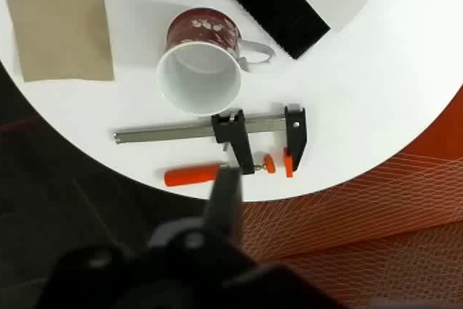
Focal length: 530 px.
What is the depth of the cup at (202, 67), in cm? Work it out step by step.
Real size: about 11.9 cm
Opposite edges: (175, 106), (234, 23)
Apparent size = sqrt((234 - 175)^2 + (106 - 23)^2) = 102 px
Distance = focal length * real size / apparent size = 530 * 11.9 / 102 = 61.8 cm
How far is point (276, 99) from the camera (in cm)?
69.9
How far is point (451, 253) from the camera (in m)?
1.189
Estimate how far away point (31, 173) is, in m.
1.675
